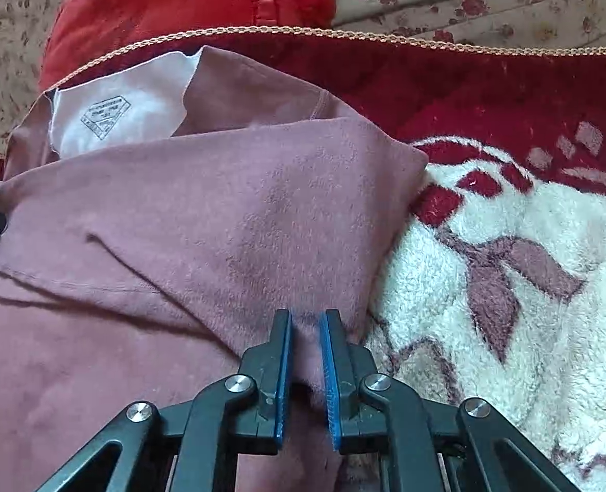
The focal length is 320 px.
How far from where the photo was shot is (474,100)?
0.626 feet

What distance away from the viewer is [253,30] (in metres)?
0.20

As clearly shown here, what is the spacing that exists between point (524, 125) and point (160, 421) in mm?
253

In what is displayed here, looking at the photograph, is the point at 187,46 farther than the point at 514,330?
Yes

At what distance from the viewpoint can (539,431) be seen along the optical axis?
8.4cm

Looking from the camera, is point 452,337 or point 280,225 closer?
point 452,337

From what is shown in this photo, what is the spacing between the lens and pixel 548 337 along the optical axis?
10.3 centimetres

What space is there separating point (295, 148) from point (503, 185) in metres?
0.12

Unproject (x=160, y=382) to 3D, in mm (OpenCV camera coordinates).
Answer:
(-61, 59, 121)

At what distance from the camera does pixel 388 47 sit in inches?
7.79

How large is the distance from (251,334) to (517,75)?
0.834 ft

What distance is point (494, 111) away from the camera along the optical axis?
0.605 ft

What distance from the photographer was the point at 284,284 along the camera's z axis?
5.07 inches

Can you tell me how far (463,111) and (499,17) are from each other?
148 mm

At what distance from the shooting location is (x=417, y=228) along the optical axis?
14.9 centimetres

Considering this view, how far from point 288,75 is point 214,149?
0.242 ft

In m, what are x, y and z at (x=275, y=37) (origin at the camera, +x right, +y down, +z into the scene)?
(-0.019, -0.148, 0.194)

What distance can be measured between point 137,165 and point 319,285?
14.4 cm

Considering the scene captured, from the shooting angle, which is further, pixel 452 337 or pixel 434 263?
pixel 434 263

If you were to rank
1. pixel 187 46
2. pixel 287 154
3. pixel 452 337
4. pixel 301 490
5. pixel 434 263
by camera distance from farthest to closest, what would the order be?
pixel 187 46 > pixel 287 154 > pixel 434 263 > pixel 452 337 > pixel 301 490

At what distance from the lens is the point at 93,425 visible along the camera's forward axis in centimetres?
11.2

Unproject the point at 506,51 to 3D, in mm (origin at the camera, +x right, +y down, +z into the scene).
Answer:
(165, -156, 184)

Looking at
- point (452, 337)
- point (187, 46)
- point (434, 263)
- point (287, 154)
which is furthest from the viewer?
point (187, 46)
